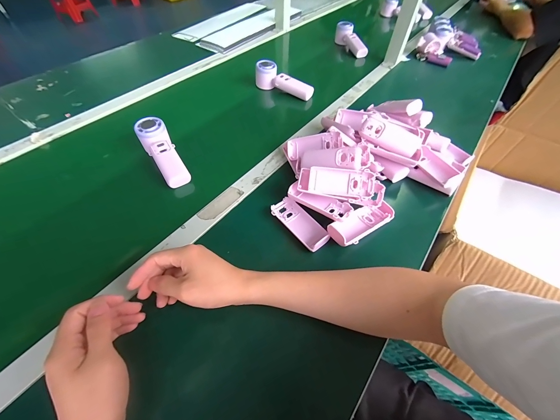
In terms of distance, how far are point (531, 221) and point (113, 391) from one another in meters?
0.89

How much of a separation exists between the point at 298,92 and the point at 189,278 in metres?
0.54

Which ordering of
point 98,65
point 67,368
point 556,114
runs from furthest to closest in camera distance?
point 98,65
point 556,114
point 67,368

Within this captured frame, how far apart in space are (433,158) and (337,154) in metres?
0.20

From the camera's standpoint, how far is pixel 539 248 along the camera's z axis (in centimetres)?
58.3

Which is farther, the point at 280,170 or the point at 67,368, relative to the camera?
the point at 280,170

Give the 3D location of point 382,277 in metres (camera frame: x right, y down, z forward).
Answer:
(0.124, 0.082, 0.298)

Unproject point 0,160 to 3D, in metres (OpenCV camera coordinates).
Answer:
(-0.559, -0.099, 0.491)

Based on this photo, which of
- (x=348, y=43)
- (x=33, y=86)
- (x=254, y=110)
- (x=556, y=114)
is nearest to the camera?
(x=556, y=114)

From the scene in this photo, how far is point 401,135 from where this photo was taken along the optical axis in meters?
0.51

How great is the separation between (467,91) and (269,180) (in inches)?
30.78

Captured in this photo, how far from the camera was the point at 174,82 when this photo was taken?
709 mm

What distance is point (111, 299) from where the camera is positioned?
10.95 inches

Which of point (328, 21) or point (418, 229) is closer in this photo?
point (418, 229)

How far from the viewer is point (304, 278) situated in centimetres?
30.9

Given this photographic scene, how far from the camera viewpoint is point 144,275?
308 mm

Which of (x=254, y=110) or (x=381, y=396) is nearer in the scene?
(x=381, y=396)

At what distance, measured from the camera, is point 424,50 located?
785 millimetres

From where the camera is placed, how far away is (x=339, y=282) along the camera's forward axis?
30.3 cm

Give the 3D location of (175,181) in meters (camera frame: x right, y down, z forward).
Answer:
(-0.193, -0.052, 0.453)

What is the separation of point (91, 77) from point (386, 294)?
2.965ft

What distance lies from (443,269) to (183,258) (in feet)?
1.35

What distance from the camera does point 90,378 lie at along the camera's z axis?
220 millimetres
